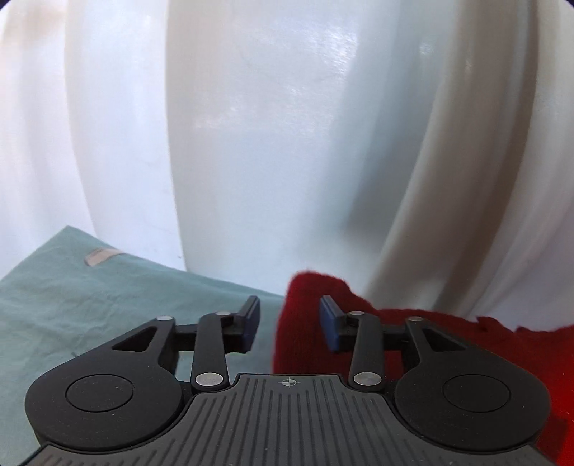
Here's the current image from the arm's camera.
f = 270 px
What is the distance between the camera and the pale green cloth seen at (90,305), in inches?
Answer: It's 9.1 in away.
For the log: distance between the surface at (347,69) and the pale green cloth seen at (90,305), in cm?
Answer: That's roughly 33.9 cm.
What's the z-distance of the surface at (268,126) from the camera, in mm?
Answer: 221 mm, roughly.
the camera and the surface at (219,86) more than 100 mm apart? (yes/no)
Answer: Yes.
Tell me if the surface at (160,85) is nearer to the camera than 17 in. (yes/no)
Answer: Yes.
